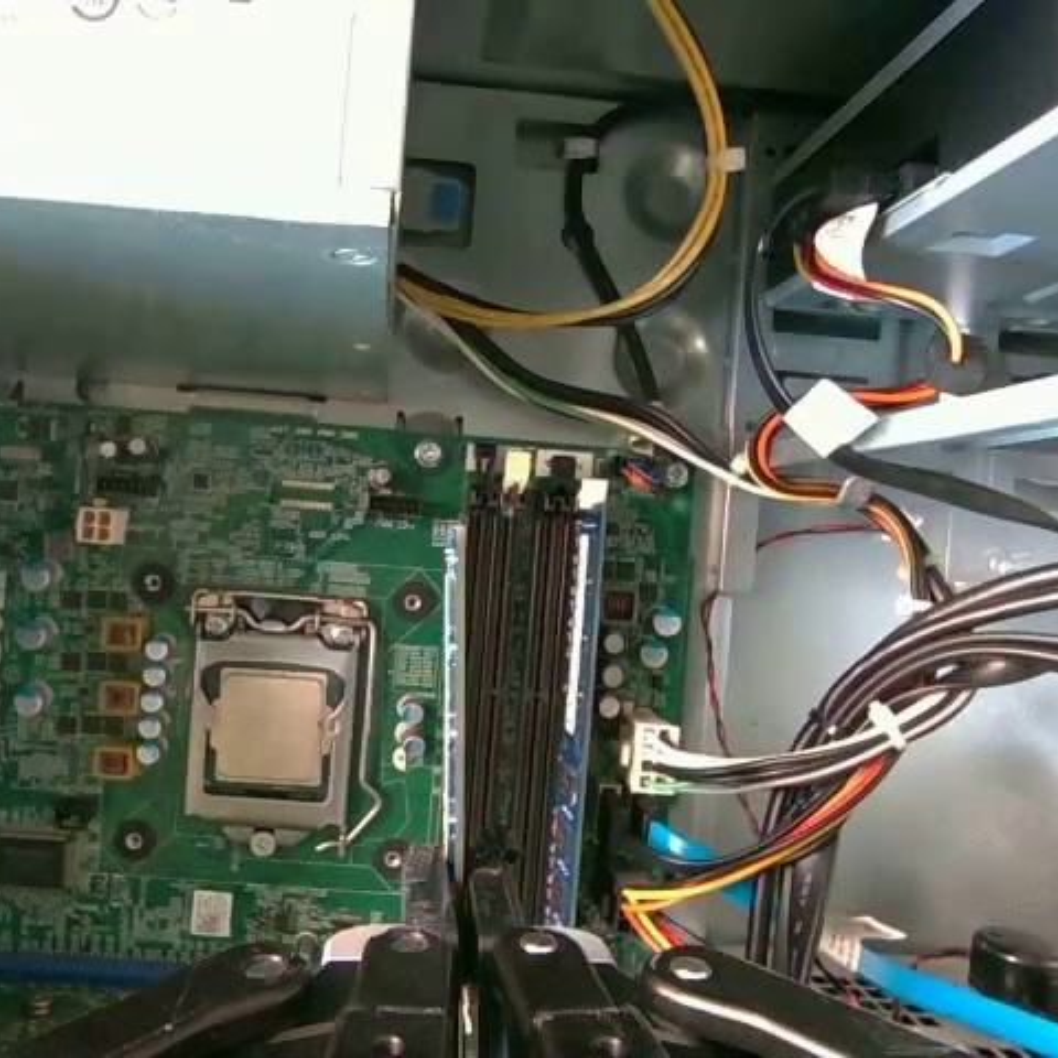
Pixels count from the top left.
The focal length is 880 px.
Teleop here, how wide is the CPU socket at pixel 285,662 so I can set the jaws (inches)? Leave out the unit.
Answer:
2
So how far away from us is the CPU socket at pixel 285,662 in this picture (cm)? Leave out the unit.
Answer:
25
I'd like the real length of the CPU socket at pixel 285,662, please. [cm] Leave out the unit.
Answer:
7
